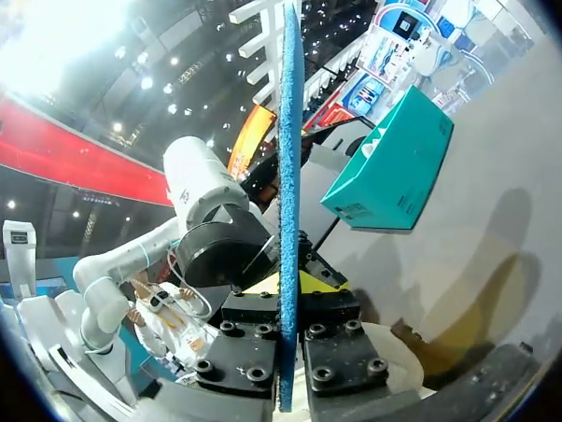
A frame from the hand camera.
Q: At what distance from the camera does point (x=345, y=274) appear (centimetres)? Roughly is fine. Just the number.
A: 44
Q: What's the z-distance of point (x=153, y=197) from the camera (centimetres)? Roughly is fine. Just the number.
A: 548
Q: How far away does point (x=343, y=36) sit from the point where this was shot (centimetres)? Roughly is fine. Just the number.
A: 553
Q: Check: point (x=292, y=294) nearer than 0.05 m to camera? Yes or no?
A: no
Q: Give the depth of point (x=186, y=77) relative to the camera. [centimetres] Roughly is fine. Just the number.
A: 419
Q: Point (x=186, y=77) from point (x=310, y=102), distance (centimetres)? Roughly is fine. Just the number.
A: 466
